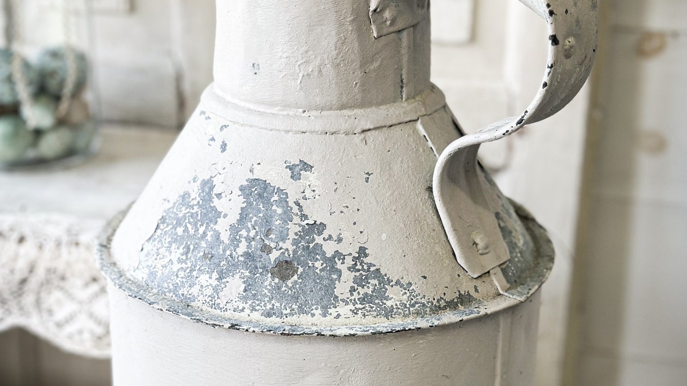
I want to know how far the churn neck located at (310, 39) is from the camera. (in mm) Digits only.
722

